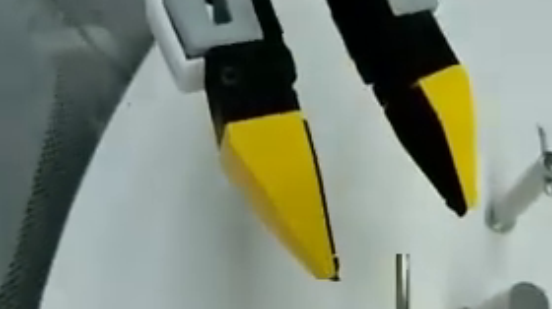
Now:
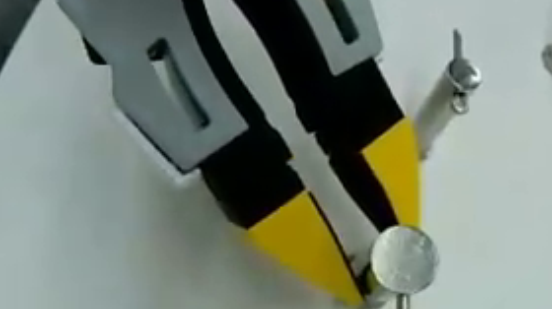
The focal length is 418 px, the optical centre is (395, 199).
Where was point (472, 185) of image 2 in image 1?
[546, 253]
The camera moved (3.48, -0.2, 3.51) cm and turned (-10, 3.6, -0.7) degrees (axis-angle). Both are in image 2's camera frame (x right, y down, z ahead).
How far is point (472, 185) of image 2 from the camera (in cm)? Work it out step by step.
Same point in image 1: (546, 253)
Lens distortion: too large to triangulate
Depth ≈ 20.0 cm
